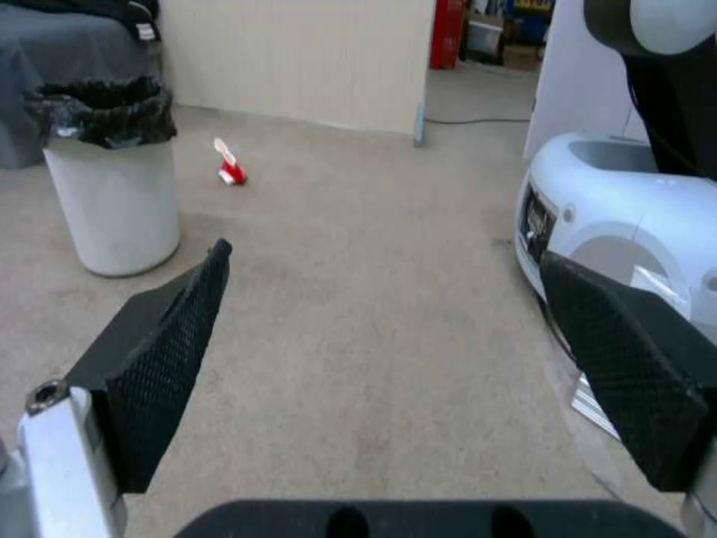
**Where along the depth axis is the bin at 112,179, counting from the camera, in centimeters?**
65.2 centimeters or so.

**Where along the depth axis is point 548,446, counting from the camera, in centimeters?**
51.4 centimeters or so.

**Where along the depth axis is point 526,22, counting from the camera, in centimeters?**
604.2 centimeters or so.

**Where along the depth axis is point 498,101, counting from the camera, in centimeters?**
247.1 centimeters or so.

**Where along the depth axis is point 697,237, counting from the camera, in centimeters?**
52.6 centimeters or so.

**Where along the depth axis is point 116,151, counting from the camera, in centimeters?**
63.7 centimeters or so.

